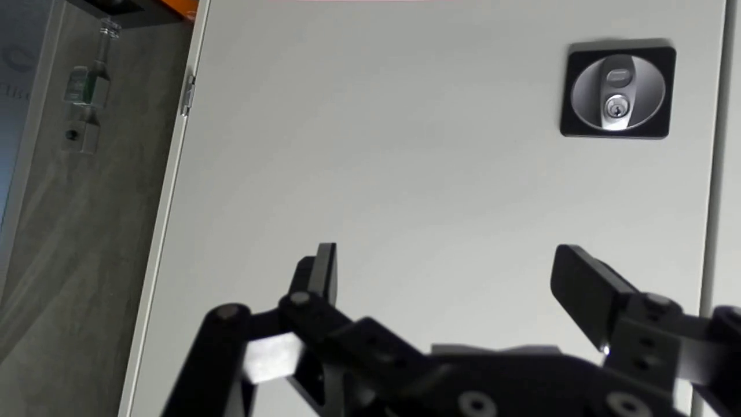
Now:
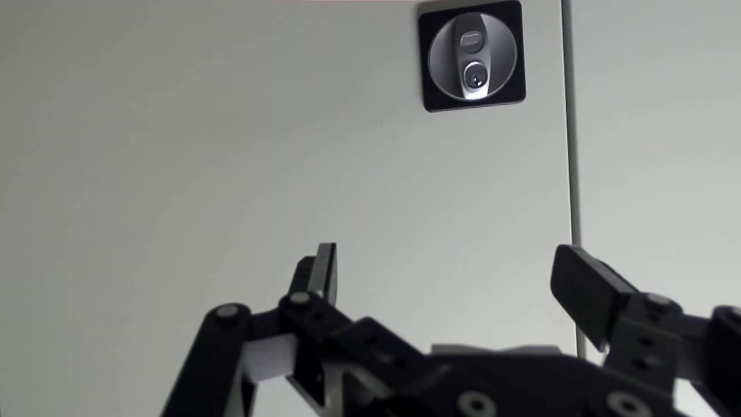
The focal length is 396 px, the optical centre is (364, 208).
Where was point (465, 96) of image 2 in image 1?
[604, 126]
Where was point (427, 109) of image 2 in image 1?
[562, 133]
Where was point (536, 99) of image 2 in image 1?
[680, 137]
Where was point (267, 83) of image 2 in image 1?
[422, 96]
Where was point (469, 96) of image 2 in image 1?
[608, 126]
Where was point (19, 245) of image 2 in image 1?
[204, 194]
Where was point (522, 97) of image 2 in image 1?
[664, 134]
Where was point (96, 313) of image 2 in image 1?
[241, 258]
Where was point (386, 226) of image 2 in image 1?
[502, 233]
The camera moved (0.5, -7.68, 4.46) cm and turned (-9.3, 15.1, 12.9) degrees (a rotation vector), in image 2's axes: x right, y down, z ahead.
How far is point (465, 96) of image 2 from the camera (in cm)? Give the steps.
Match in image 1: (604, 126)
Lens distortion: small
Without the rotation = (604, 126) rotated by (9.3, -15.1, -12.9) degrees = (459, 31)
Shift in y = 31 - 96 = -65 px
Pixels from centre = 31 - 208 = -177 px
Depth = (focal length * move down - pixels from centre * move ahead) / shift = (396 * (-7.68) - (-177) * 4.46) / (-65) = (-3041.28 - (-789.42)) / (-65) = -2251.86 / (-65) = 34.6 cm
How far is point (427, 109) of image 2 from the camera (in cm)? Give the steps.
Match in image 1: (562, 133)
Lens distortion: small
Without the rotation = (562, 133) rotated by (9.3, -15.1, -12.9) degrees = (424, 43)
Shift in y = 43 - 109 = -66 px
Pixels from centre = 43 - 208 = -165 px
Depth = (focal length * move down - pixels from centre * move ahead) / shift = (396 * (-7.68) - (-165) * 4.46) / (-66) = (-3041.28 - (-735.9)) / (-66) = -2305.38 / (-66) = 34.9 cm
